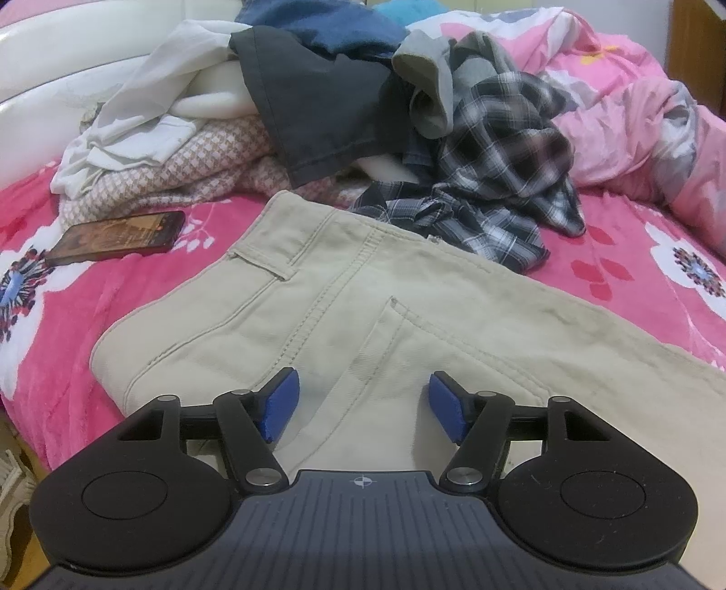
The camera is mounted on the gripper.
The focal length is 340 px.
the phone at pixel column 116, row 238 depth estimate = 275 millimetres
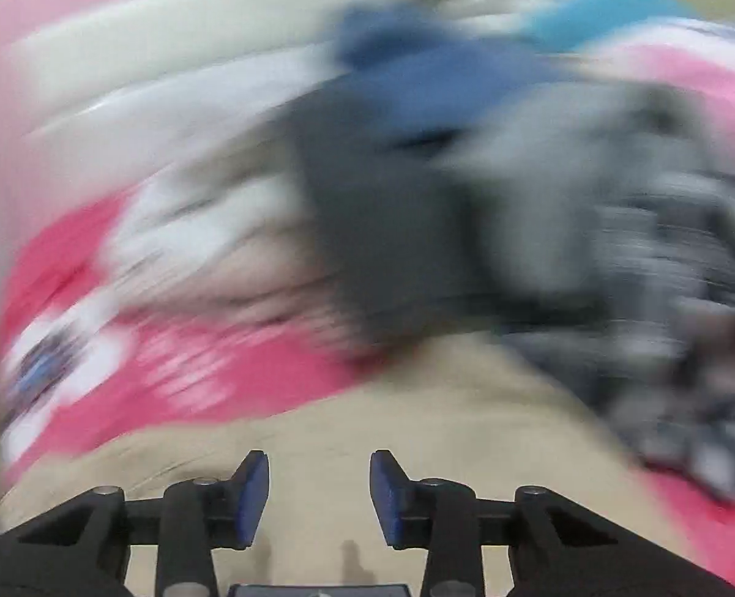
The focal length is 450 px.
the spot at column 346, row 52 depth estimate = 454 millimetres
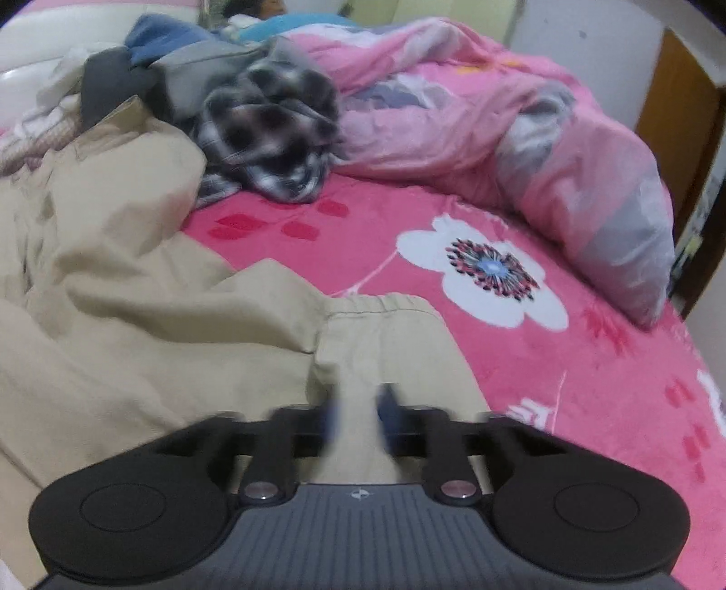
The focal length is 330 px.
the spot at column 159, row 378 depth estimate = 152 millimetres
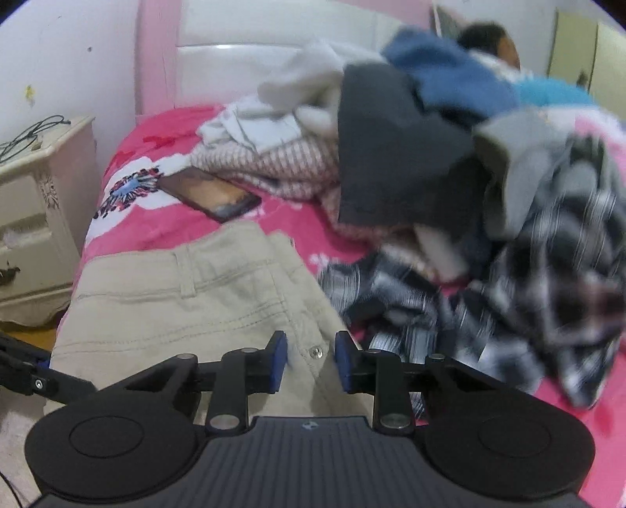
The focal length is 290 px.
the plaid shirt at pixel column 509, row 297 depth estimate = 186 millimetres
